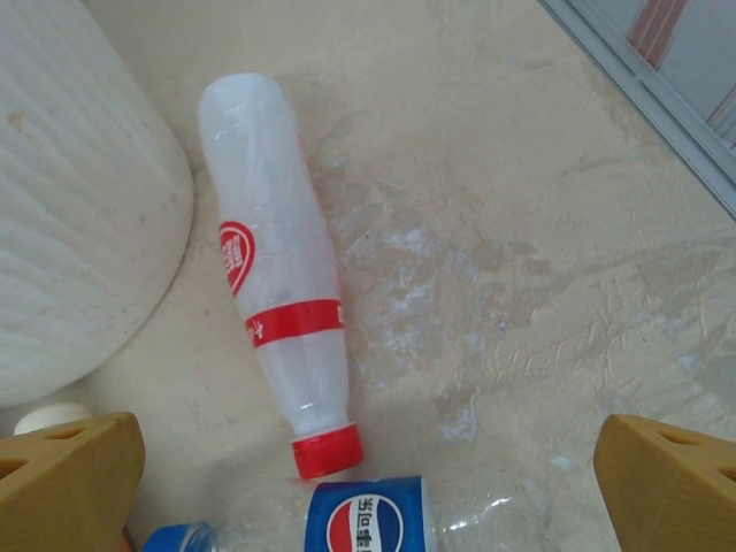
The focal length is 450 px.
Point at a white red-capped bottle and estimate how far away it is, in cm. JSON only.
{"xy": [270, 276], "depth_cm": 20.5}
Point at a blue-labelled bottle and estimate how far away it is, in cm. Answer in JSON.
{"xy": [368, 518], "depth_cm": 15.6}
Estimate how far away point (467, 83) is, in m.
0.290
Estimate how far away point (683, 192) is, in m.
0.241
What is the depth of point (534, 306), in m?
0.231
